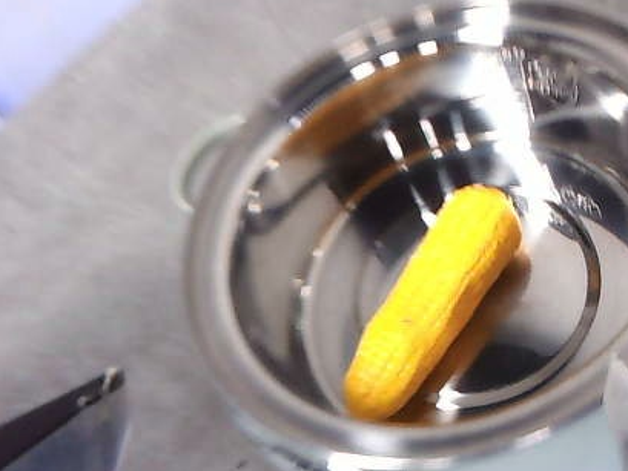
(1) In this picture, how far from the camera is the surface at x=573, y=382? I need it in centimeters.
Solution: 22.7
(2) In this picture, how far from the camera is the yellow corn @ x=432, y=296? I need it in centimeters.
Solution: 32.0
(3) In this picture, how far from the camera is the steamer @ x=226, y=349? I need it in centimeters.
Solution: 30.1
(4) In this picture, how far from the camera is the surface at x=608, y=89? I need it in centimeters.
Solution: 30.9
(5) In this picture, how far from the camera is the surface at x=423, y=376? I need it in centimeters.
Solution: 31.6
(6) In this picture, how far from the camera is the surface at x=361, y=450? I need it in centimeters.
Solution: 24.4
